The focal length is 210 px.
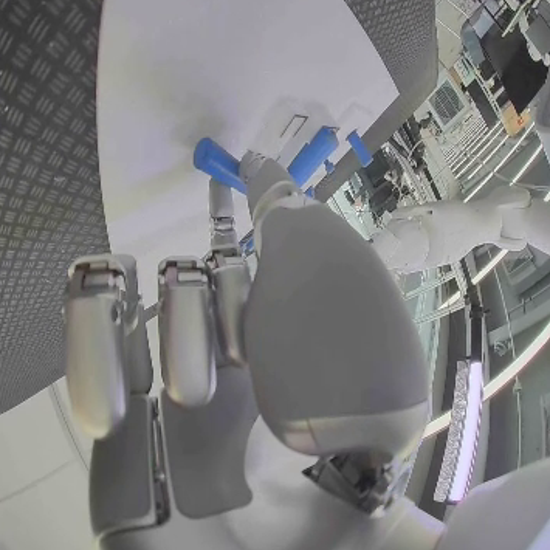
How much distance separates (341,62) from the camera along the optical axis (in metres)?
0.118

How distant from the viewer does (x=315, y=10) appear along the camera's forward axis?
2.73 inches

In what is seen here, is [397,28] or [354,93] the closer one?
[397,28]

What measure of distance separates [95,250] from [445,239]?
1.647 feet

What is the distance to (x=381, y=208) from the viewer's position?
156.2 cm

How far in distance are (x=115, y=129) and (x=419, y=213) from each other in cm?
45.1

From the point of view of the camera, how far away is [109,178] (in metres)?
0.083

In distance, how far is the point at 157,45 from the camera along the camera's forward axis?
4.9cm

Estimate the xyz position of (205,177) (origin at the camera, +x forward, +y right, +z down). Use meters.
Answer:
(0.141, -0.052, -0.057)

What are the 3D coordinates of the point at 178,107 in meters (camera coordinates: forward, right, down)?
(0.078, -0.046, -0.062)

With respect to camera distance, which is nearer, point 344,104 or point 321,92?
point 321,92

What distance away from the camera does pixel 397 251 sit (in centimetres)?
34.7

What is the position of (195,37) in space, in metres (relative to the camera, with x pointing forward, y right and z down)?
(0.055, -0.031, -0.072)

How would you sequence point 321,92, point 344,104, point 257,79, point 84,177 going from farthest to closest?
point 344,104 > point 321,92 > point 257,79 > point 84,177

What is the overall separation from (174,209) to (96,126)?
92 millimetres

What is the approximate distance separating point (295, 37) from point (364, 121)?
231 millimetres

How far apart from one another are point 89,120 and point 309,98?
14.5cm

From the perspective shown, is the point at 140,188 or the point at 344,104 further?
the point at 344,104

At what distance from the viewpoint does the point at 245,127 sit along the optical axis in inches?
4.81

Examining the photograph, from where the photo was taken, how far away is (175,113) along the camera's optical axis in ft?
0.263

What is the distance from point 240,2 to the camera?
0.051 m

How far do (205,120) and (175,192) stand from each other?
5.4 centimetres

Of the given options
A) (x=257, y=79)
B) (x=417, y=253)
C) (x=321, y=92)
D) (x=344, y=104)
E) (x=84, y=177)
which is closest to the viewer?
(x=84, y=177)
